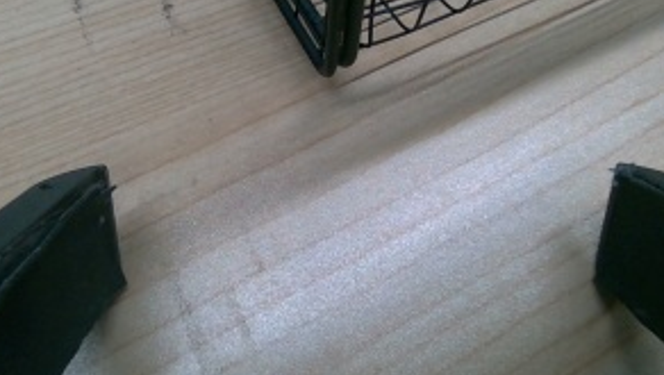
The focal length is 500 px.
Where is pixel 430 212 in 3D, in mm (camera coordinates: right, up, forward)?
(21, -5, 106)

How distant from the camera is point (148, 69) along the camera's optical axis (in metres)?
0.117

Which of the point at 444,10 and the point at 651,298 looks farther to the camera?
the point at 444,10

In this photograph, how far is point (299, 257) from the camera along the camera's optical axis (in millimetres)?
101

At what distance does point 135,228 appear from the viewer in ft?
0.334

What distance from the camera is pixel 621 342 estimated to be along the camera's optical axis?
98 mm

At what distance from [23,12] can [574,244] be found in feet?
0.473

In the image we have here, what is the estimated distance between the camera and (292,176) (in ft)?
0.355

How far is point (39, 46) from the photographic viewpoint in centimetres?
11.9

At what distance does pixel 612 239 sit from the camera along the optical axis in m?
0.086

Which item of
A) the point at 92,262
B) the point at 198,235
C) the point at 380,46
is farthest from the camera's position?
the point at 380,46

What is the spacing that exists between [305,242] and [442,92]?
49mm

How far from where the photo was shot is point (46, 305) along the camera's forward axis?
0.065m

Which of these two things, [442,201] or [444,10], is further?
[444,10]

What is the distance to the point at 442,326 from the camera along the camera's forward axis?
9.7 cm

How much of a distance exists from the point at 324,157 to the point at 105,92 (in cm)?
5.5

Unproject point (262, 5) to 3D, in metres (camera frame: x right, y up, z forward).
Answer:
(-0.018, 0.048, 0.127)

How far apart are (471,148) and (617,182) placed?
34 mm

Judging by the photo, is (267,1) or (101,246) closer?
(101,246)

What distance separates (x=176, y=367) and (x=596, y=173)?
0.097 metres

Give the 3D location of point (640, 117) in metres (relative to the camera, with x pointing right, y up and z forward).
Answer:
(0.072, 0.017, 0.118)

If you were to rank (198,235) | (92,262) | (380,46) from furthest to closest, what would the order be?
(380,46)
(198,235)
(92,262)

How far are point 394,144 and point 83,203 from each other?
0.066 m
